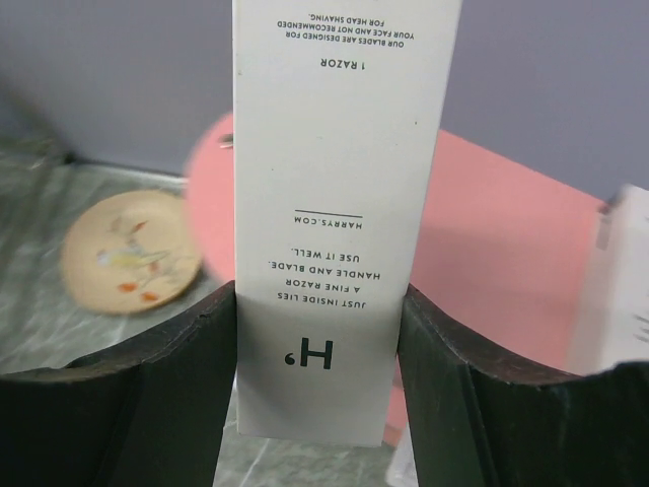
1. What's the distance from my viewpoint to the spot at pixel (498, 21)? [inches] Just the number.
13.9
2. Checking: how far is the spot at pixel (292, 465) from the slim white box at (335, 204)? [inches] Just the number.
19.2
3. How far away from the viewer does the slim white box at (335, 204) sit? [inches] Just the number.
4.6
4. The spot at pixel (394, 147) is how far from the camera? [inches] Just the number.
4.3
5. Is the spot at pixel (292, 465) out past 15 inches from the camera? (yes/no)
Yes
